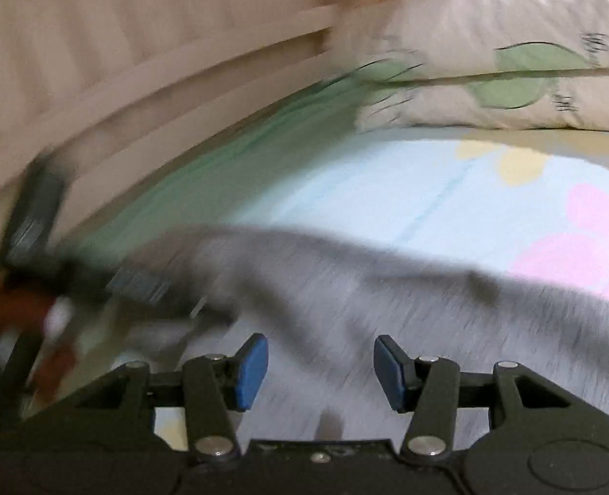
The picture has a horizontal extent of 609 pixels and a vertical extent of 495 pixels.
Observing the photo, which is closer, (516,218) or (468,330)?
(468,330)

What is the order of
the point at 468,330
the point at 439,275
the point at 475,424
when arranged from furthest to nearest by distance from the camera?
1. the point at 439,275
2. the point at 468,330
3. the point at 475,424

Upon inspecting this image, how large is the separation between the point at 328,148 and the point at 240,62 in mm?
457

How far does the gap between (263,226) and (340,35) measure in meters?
0.338

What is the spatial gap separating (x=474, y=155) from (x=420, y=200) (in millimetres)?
104

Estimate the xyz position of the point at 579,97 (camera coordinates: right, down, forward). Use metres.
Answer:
(0.335, -0.191, 0.322)

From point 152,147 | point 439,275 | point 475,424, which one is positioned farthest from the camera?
point 152,147

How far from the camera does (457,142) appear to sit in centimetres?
40.0

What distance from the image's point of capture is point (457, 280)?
222 mm

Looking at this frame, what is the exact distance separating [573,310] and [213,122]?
767 mm

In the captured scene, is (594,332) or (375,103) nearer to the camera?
(594,332)

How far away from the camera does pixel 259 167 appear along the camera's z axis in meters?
0.554

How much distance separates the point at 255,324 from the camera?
0.256 metres

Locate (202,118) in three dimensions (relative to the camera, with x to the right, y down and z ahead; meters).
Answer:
(-0.227, -0.285, 0.742)

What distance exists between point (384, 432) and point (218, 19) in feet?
3.228

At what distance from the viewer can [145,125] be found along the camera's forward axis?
686 millimetres

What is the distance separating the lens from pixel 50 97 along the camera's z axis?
0.600m

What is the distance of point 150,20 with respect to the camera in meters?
0.698

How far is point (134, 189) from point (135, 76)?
0.791 ft

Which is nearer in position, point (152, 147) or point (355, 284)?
point (355, 284)

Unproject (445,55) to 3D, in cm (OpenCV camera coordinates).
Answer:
(18.4, -26.0, 40.8)

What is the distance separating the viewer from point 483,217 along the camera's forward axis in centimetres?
27.7

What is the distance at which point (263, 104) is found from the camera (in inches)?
33.20
